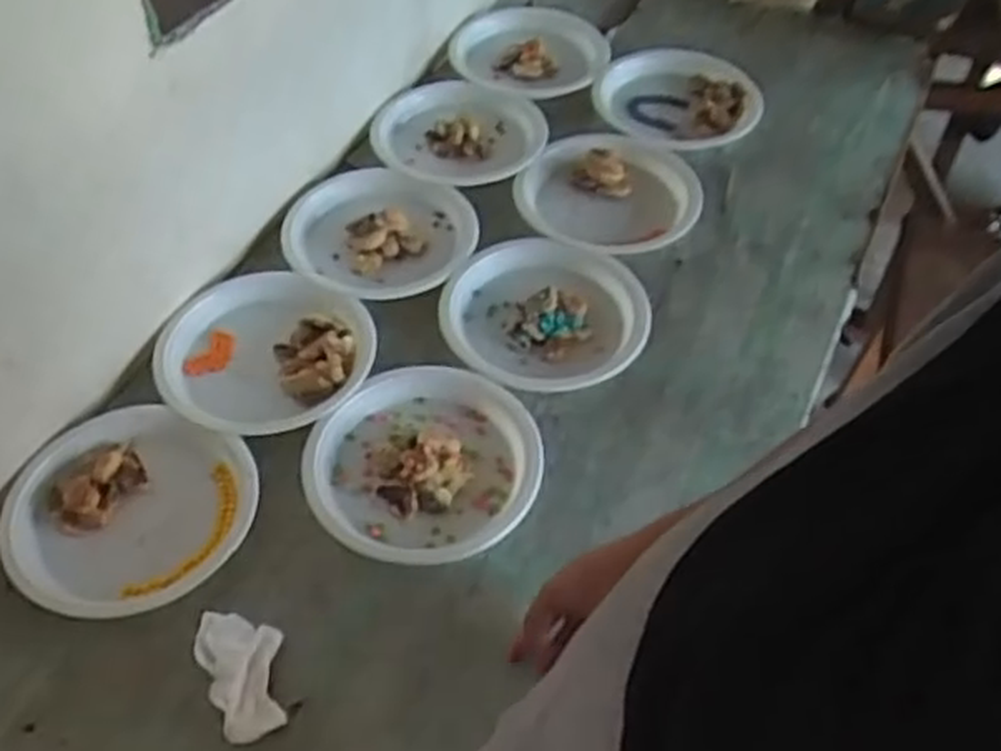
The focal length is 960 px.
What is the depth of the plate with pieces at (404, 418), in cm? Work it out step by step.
Edges: (300, 465), (545, 465)
Physical size ≈ 21.8 cm
Apparent size = 545 - 300 = 245 px
Distance = focal length · physical size / apparent size = 960 · 21.8 / 245 = 85.4 cm
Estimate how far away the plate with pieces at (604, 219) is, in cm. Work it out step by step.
Edges: (517, 174), (696, 222)
Physical size ≈ 21.4 cm
Apparent size = √((696 - 517)² + (222 - 174)²) = 185 px
Distance = focal length · physical size / apparent size = 960 · 21.4 / 185 = 111.0 cm
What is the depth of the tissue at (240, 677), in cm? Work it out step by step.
Edges: (236, 613), (236, 744)
Physical size ≈ 9.8 cm
Apparent size = 744 - 613 = 131 px
Distance = focal length · physical size / apparent size = 960 · 9.8 / 131 = 71.8 cm
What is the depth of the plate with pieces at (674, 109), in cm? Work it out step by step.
Edges: (602, 72), (758, 123)
Physical size ≈ 21.3 cm
Apparent size = √((758 - 602)² + (123 - 72)²) = 164 px
Distance = focal length · physical size / apparent size = 960 · 21.3 / 164 = 124.7 cm
